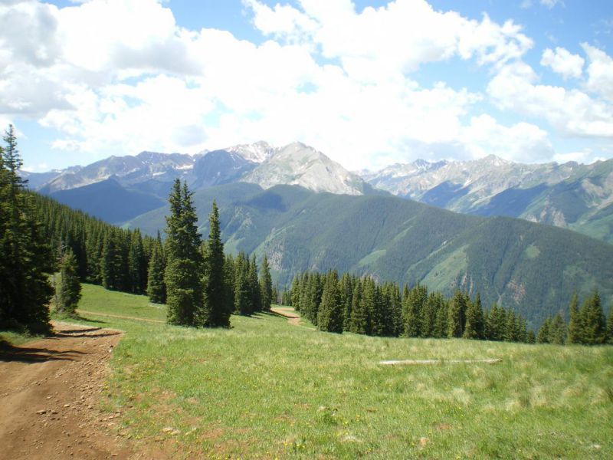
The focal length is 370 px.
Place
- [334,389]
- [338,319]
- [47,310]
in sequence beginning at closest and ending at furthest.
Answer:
[334,389], [47,310], [338,319]

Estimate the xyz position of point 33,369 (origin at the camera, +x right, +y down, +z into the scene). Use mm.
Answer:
(-13149, 6731, 17875)

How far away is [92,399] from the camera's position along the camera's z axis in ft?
46.9

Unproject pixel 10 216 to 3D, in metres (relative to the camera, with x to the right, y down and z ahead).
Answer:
(-24.76, -1.12, 31.05)

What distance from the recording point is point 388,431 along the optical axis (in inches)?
423

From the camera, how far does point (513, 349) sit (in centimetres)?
2028

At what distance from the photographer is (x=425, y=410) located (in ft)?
40.1

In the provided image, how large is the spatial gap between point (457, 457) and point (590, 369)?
8884mm

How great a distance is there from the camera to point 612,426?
977 centimetres

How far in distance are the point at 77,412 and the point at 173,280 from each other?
92.3 feet

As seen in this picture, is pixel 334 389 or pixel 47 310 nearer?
pixel 334 389

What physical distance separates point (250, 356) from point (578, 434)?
1589 cm

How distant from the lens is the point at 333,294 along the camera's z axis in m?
69.9

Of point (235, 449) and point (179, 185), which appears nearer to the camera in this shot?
point (235, 449)

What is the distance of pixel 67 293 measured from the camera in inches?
1794

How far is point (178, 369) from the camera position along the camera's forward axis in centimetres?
1850

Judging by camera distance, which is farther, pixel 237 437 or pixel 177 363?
pixel 177 363

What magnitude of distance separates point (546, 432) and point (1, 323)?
3327 centimetres

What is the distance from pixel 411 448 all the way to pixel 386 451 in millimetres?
708

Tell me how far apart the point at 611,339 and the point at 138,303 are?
96.1 metres

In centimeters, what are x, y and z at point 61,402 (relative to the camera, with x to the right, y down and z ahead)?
(-916, 647, 1390)

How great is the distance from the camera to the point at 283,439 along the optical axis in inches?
419

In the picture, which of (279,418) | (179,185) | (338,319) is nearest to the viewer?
(279,418)
